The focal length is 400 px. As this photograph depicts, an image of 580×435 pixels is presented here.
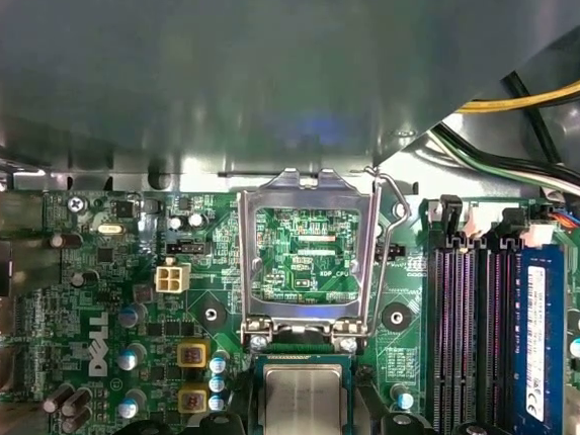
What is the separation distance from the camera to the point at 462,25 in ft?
0.15

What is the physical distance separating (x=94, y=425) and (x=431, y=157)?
0.18 m

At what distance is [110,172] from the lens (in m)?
0.17

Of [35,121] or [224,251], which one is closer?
[35,121]

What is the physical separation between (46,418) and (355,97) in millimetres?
172

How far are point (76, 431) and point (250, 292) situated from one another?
92 mm

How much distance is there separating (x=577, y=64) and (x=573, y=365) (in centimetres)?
12.8

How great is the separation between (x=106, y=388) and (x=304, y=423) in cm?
8.1

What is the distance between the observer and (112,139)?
0.353 feet

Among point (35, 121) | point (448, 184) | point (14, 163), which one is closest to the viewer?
point (35, 121)

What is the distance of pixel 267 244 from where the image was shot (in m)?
0.16

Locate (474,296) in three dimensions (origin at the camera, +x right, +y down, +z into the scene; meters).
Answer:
(0.073, 0.032, 0.160)

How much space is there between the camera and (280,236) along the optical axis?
0.16m

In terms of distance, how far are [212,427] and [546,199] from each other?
152mm

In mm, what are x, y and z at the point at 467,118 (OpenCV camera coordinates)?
(77, -43, 176)

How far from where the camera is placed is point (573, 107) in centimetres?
17.7

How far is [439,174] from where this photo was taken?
172 mm

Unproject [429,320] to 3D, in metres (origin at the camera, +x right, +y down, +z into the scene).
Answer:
(0.057, 0.042, 0.162)

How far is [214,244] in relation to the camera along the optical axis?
0.531 feet

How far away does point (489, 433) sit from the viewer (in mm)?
110

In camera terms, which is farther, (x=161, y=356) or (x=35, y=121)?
(x=161, y=356)

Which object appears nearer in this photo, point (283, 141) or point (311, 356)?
point (283, 141)

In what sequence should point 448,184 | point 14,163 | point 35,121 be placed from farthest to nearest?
point 448,184
point 14,163
point 35,121
